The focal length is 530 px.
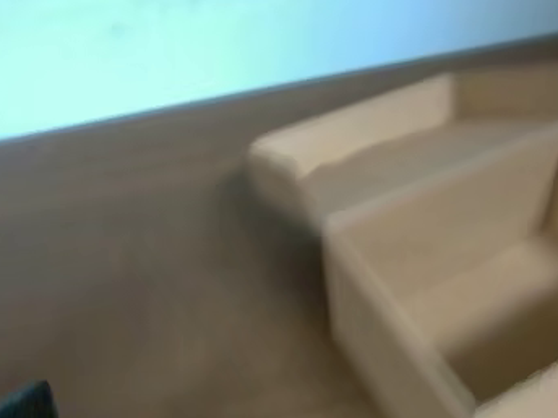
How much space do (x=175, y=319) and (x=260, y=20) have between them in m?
0.35

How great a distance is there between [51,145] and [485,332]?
49.5 cm

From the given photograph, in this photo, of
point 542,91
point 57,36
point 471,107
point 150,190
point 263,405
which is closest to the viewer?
point 263,405

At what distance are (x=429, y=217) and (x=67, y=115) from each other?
0.46m

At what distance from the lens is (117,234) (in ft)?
1.56

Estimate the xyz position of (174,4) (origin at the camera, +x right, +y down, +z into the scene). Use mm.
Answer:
(-107, -213, 556)

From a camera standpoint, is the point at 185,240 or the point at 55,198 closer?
the point at 185,240

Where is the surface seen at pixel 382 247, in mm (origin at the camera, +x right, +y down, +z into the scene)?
(66, 24, 330)

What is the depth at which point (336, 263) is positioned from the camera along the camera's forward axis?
0.30 m

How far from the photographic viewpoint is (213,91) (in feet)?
2.06

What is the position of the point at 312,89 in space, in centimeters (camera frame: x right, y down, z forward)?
(4.0, -13.9, 61.5)

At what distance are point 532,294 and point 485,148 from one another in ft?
0.37

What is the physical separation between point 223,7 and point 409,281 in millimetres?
364

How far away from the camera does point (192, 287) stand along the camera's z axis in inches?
16.40

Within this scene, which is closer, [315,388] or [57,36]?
[315,388]

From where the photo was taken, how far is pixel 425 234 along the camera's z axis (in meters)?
0.34

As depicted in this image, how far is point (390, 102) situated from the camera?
44.0 cm

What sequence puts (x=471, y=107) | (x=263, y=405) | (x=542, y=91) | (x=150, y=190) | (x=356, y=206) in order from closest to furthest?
(x=356, y=206)
(x=263, y=405)
(x=542, y=91)
(x=471, y=107)
(x=150, y=190)

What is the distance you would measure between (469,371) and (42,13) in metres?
0.52

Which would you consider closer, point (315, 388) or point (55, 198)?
point (315, 388)

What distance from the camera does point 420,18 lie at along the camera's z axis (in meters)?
0.61

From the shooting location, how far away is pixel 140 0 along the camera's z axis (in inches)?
21.59

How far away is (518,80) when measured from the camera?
1.257 ft
